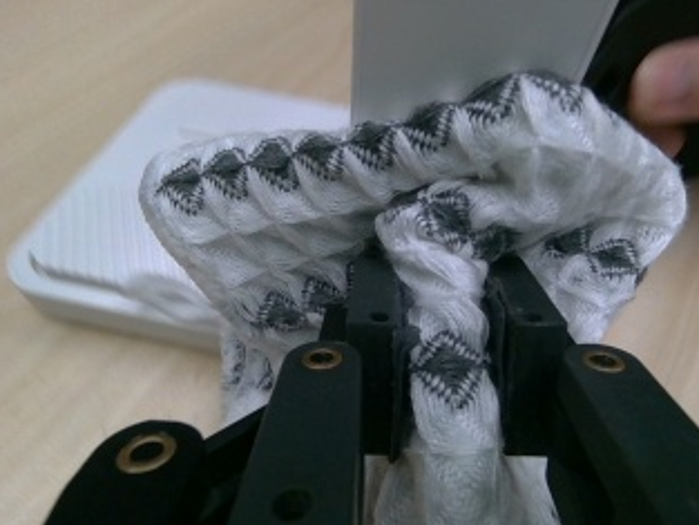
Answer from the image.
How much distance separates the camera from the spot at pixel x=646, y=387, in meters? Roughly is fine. 0.06 m
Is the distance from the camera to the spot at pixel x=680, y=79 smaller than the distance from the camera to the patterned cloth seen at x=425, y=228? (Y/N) N
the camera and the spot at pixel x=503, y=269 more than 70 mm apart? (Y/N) Y
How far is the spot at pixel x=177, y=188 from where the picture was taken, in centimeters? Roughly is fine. 10 cm
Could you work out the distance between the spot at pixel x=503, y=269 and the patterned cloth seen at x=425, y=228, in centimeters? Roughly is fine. 2 cm
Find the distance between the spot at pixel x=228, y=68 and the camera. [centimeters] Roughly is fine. 25 cm
